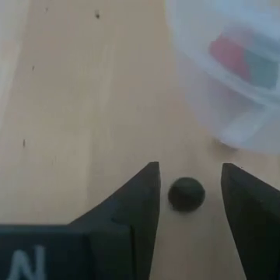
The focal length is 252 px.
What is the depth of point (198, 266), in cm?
10.6
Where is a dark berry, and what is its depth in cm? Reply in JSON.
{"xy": [187, 193], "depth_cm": 11.8}
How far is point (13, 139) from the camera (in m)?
0.129
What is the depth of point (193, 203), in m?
0.116
